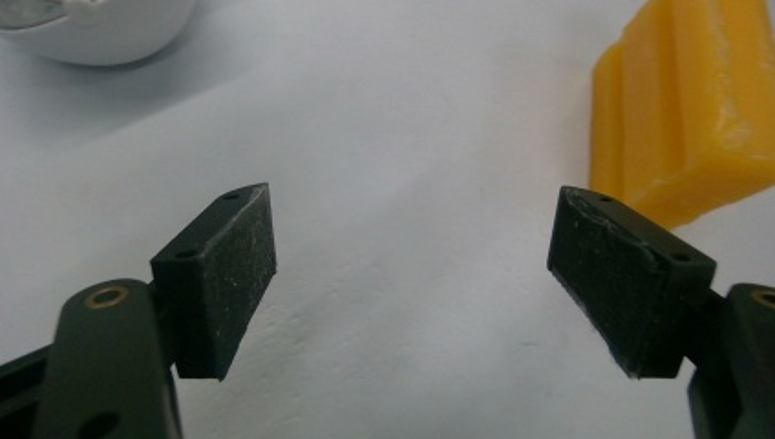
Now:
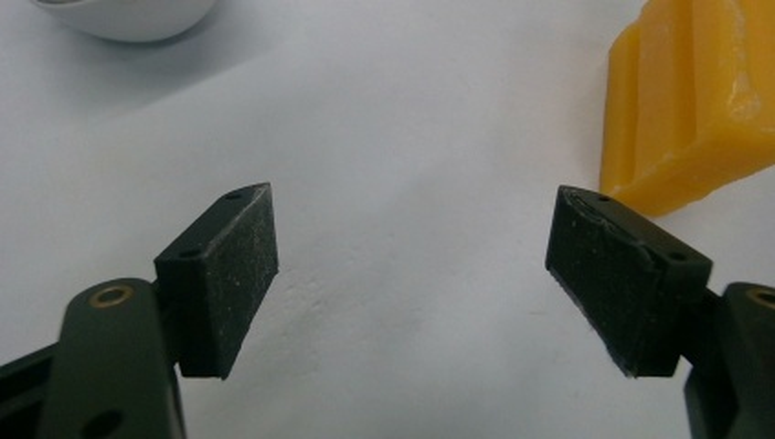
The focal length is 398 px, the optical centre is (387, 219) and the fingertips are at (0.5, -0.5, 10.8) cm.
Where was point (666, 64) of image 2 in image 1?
[651, 87]
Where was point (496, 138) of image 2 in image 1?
[482, 157]
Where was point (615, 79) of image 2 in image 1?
[599, 100]
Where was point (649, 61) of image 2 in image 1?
[634, 83]
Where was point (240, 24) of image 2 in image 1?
[213, 46]
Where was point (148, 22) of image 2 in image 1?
[115, 46]
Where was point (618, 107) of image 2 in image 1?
[604, 128]
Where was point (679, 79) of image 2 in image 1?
[664, 103]
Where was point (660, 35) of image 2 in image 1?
[644, 57]
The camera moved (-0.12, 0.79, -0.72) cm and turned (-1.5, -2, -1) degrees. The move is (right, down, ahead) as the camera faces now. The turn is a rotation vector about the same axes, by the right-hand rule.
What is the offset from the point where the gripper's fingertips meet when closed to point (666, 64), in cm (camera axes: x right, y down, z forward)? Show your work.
Match in image 1: (651, 87)
Lens distortion: small
With the camera's turn undone = (651, 87) rotated by (1.5, 2, 1) degrees = (676, 77)
Shift in y = 77 - 64 = 13 px
Pixels from centre = 77 - 219 = -142 px
Depth = (focal length · move down - pixels from centre · move ahead) / shift = (398 · 0.79 - (-142) · (-0.72)) / 13 = (314.42 - 102.24) / 13 = 212.18 / 13 = 16.3 cm
Right of the camera ≈ 11.6 cm
Down from the camera ≈ -6.4 cm
Offset = (right, down, depth) - fingertips = (11.6, -6.4, 16.3) - (0.5, -0.5, 10.8) = (11.1, -5.9, 5.5) cm
Would the fingertips close on that exact spot? no
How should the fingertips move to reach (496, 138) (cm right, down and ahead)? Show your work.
Match in image 1: (482, 157)
Lens distortion: small
With the camera's turn undone = (482, 157) rotated by (1.5, 2, 1) degrees = (498, 147)
Shift in y = 147 - 138 = 9 px, too small to triangulate
Depth by eye ≈ 19.2 cm
Right of the camera = (x - centre x) · depth / focal length = (496 - 387) · 19.2 / 398 = 5.3 cm
Down from the camera = (y - centre y) · depth / focal length = (138 - 219) · 19.2 / 398 = -3.9 cm
Offset = (right, down, depth) - fingertips = (5.3, -3.9, 19.2) - (0.5, -0.5, 10.8) = (4.8, -3.4, 8.4) cm
Would the fingertips close on that exact spot? no
